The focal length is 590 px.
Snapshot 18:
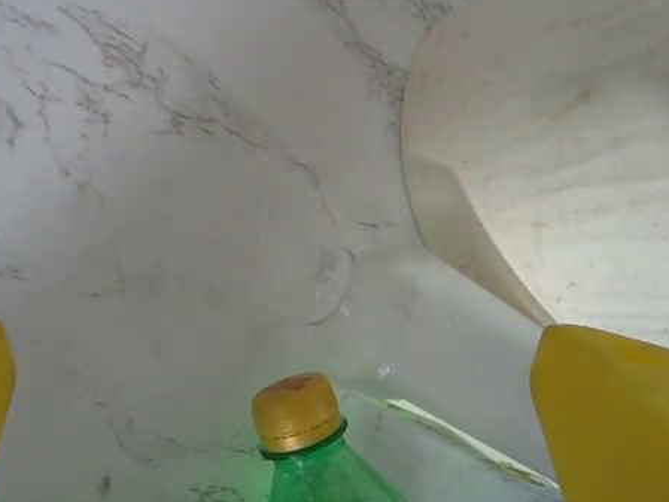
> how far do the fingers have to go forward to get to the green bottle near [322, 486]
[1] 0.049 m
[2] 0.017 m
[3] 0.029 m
[1]
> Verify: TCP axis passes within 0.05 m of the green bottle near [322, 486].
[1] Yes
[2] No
[2]
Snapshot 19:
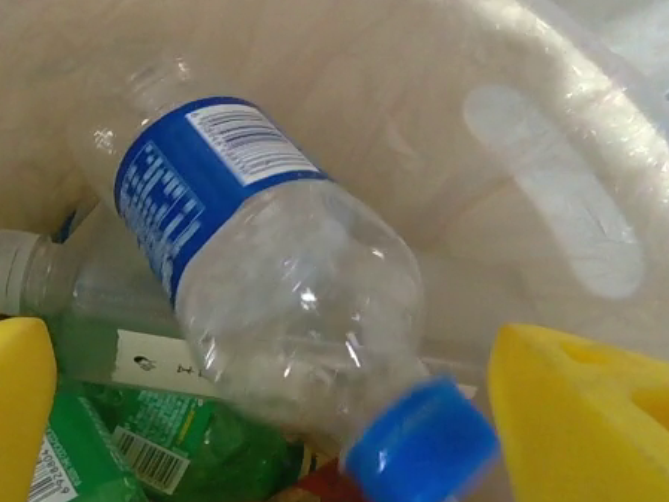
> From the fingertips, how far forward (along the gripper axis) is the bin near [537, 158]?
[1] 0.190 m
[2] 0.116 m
[2]
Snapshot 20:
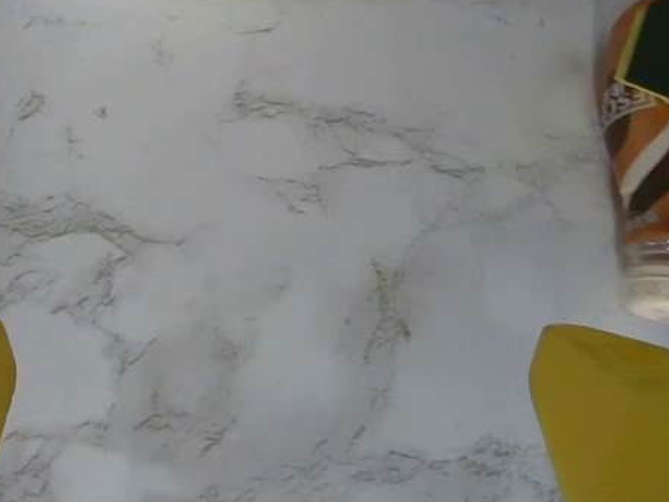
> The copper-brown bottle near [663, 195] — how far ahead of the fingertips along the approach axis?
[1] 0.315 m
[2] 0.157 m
[2]
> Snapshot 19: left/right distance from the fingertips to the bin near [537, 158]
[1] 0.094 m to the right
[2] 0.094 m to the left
[1]
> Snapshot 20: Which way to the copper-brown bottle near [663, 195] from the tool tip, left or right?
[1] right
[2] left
[1]
